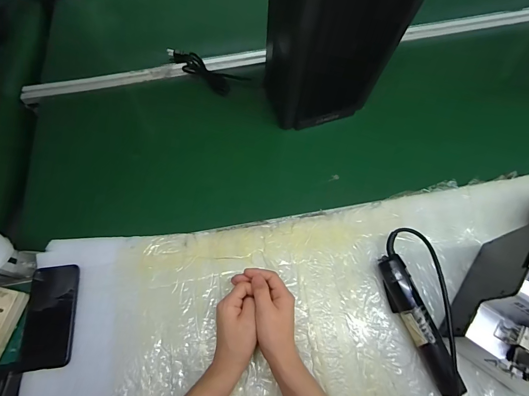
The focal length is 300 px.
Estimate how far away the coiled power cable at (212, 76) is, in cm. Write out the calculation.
Endpoints: (169, 48), (241, 81)
Physical size ≈ 19.2 cm
Size in the image = √((241 - 169)² + (81 - 48)²) = 79 px
Distance from the camera = focal length × physical size / size in the image = 300 × 19.2 / 79 = 72.9 cm
